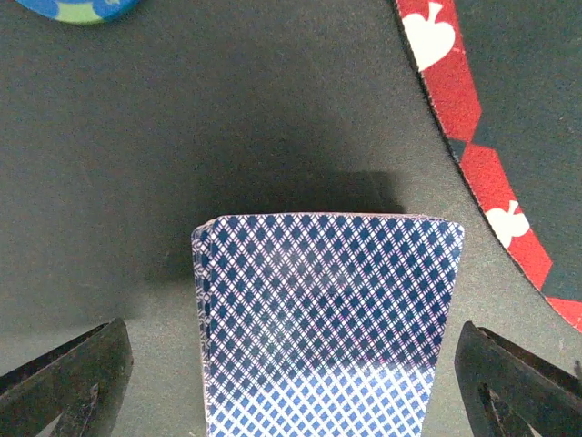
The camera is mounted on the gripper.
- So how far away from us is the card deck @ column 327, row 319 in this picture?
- Around 8.8cm.
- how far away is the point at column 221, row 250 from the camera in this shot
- Estimated at 8.0cm.
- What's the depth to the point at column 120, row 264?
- I'd say 10.2cm.
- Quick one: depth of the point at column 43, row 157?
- Depth: 9.0cm.
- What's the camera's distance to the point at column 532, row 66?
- Approximately 9.3cm.
